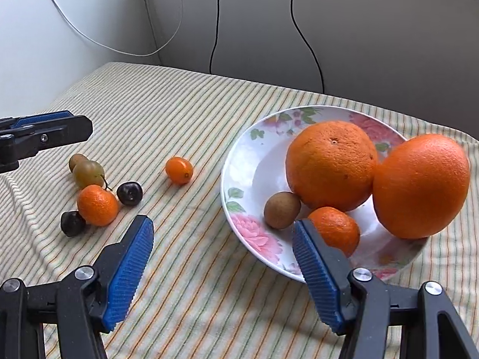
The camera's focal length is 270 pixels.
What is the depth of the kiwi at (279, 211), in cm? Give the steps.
True size ≈ 2.8 cm
Edge pixels: (272, 227), (290, 192)
Size in pixels = √((290 - 272)² + (227 - 192)²) = 39 px
Depth = focal length × true size / size in pixels = 270 × 2.8 / 39 = 19.4 cm
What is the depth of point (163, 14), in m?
0.550
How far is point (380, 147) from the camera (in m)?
0.215
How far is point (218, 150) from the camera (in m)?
0.273
